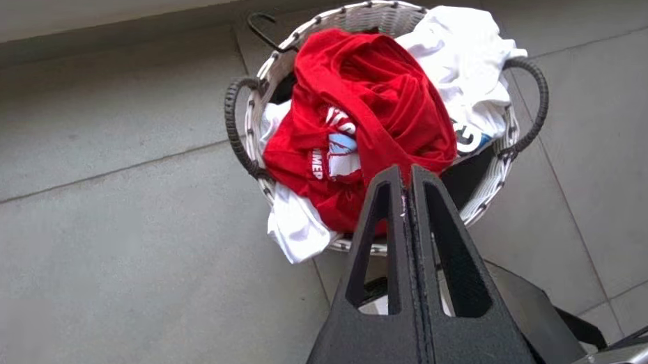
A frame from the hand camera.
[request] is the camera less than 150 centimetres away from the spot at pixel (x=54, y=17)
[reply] yes
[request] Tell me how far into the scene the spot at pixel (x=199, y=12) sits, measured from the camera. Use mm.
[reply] The camera is 874 millimetres from the spot at pixel (x=199, y=12).
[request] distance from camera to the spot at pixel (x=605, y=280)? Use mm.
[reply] Somewhere near 1006 millimetres.
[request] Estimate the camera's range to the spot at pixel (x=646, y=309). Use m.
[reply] Depth: 1.018 metres.
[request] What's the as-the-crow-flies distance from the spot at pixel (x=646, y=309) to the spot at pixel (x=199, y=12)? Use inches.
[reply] It comes to 47.1 inches.
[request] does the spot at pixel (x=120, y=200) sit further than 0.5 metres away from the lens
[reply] yes
